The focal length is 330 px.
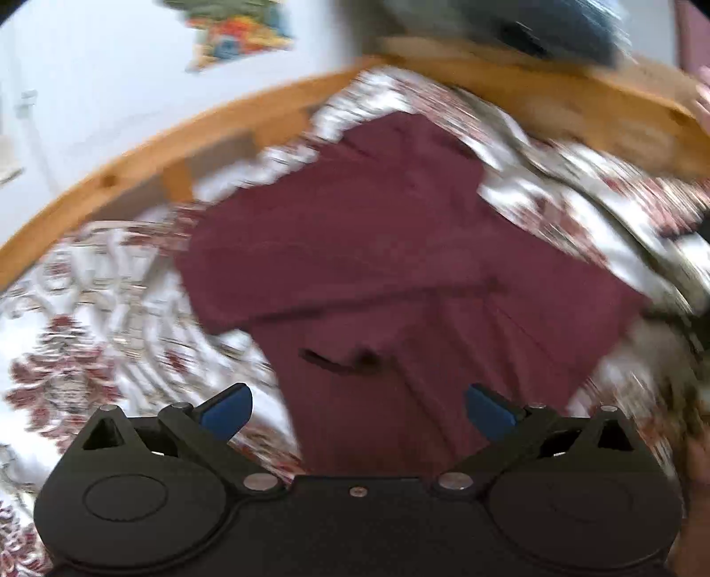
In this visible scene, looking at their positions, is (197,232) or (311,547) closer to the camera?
(311,547)

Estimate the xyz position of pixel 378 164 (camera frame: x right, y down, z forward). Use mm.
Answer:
(30, -215, 470)

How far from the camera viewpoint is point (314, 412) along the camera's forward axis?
26.1 centimetres

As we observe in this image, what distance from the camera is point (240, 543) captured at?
4.2 centimetres

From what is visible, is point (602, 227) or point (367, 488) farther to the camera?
point (602, 227)

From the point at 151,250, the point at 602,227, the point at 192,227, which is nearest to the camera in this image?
the point at 602,227

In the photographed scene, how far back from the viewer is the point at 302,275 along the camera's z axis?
0.361m

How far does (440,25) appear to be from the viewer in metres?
0.451

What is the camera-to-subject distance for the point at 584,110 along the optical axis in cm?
41.9

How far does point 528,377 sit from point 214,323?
304 millimetres

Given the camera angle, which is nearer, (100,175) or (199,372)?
(199,372)

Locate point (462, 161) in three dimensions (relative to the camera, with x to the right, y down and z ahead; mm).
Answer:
(152, -212, 439)

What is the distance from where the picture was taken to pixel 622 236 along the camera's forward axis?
1.056 ft

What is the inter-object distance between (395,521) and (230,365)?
0.908 ft

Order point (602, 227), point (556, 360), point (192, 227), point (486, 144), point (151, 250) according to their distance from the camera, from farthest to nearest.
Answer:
point (486, 144) → point (192, 227) → point (151, 250) → point (602, 227) → point (556, 360)

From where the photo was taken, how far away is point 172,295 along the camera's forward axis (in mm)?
362

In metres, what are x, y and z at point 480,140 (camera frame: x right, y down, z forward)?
(0.208, -0.284, 0.492)

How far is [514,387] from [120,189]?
580mm

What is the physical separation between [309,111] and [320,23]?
25.1 centimetres

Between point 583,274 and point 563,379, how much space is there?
14.7 cm

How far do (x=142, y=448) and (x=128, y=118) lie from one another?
59.9cm

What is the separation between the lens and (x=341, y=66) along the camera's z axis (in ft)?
2.099

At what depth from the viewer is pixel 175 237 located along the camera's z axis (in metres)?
0.415
